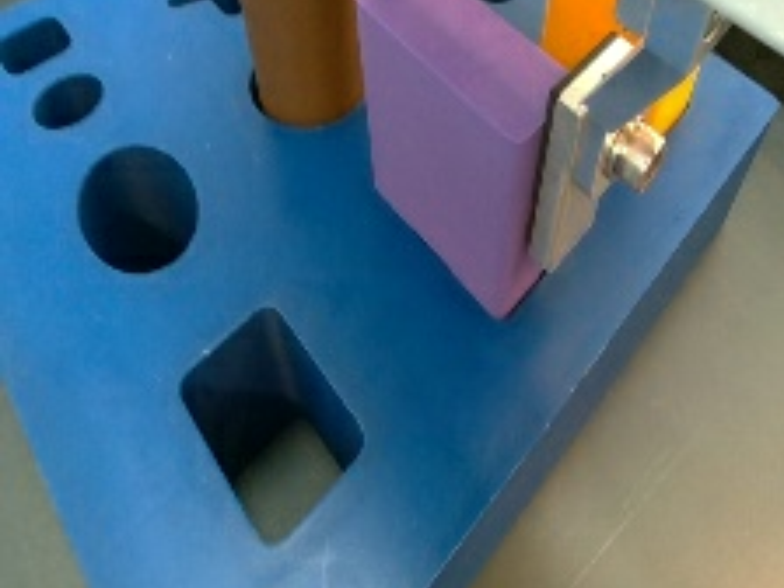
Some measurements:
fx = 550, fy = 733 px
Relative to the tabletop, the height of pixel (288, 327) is 4.8cm.
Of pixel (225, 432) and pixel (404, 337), pixel (225, 432) is lower.
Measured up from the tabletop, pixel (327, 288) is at 5.0cm.
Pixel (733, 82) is 4.6cm above the tabletop.
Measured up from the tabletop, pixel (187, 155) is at 5.4cm.
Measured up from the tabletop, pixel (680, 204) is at 4.5cm.
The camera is 17.3cm above the tabletop.
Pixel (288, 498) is 0.0cm above the tabletop.
